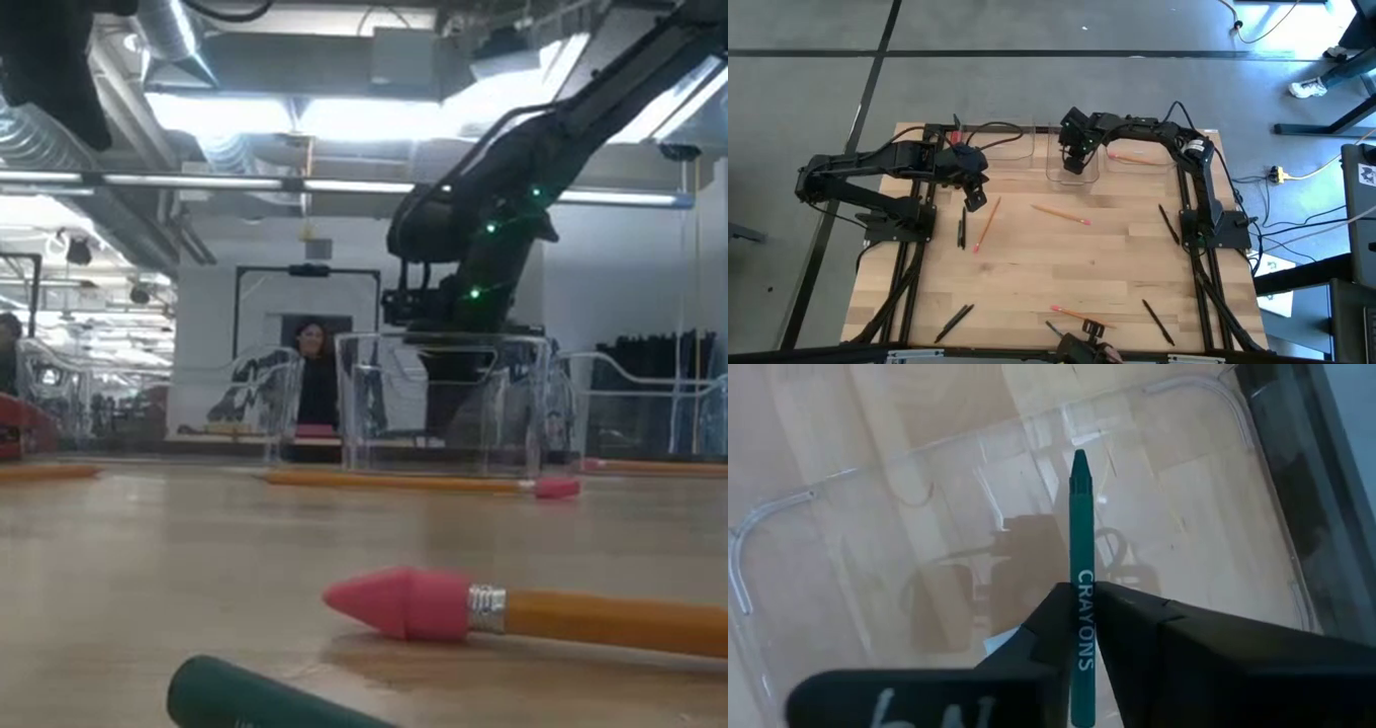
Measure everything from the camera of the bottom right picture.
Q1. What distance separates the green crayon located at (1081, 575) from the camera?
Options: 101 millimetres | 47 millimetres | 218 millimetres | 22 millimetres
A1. 101 millimetres

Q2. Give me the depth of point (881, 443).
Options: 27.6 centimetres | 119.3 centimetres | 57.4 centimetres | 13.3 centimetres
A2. 13.3 centimetres

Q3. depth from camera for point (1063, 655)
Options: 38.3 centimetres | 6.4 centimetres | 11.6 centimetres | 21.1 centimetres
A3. 6.4 centimetres

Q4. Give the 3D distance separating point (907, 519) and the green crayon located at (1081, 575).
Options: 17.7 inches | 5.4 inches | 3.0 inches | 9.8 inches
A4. 3.0 inches

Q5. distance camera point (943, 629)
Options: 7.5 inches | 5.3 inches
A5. 5.3 inches

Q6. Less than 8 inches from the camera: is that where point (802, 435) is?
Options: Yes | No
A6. Yes

